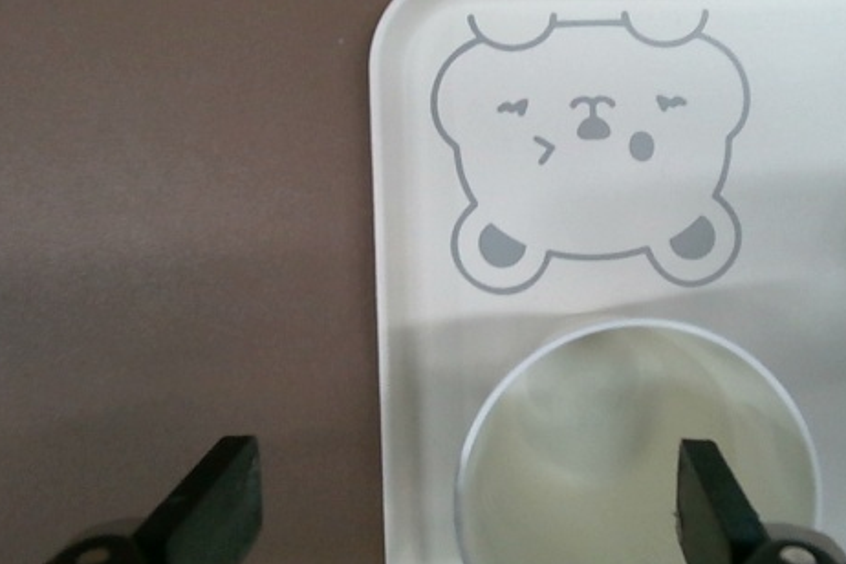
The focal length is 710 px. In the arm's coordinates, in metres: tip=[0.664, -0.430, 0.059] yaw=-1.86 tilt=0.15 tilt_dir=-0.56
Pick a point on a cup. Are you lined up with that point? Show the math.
Cup: pixel (566, 486)
Where the gripper would land: (472, 433)
Offset right in the picture ≈ 0.028 m
Offset up in the picture ≈ -0.021 m
Picture right, in the arm's axes = (cos(yaw), sin(yaw)) = (cos(-1.86), sin(-1.86)) = (-0.285, -0.958)
Picture up, in the arm's axes = (-sin(yaw), cos(yaw)) = (0.958, -0.285)
Move = offset right · picture right + offset up · picture up = 0.028 · (-0.285, -0.958) + (-0.021) · (0.958, -0.285) = (-0.028, -0.021) m
Target = tip + move = (0.664, -0.430) + (-0.028, -0.021) = (0.636, -0.451) m
Distance to move = √((-0.028)² + (-0.021)²) = 0.035 m
Lined up (within 0.02 m)? 0.035 ≥ 0.02, so no
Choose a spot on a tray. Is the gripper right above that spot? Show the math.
Tray: pixel (793, 215)
Where the gripper would land: (472, 433)
Offset right in the picture ≈ 0.106 m
Offset up in the picture ≈ 0.062 m
Picture right, in the arm's axes = (cos(yaw), sin(yaw)) = (cos(-1.86), sin(-1.86)) = (-0.285, -0.958)
Picture up, in the arm's axes = (-sin(yaw), cos(yaw)) = (0.958, -0.285)
Move = offset right · picture right + offset up · picture up = 0.106 · (-0.285, -0.958) + 0.062 · (0.958, -0.285) = (0.029, -0.119) m
Target = tip + move = (0.664, -0.430) + (0.029, -0.119) = (0.693, -0.549) m
Distance to move = √(0.029² + (-0.119)²) = 0.122 m
Lined up (within 0.02 m)? 0.122 ≥ 0.02, so no
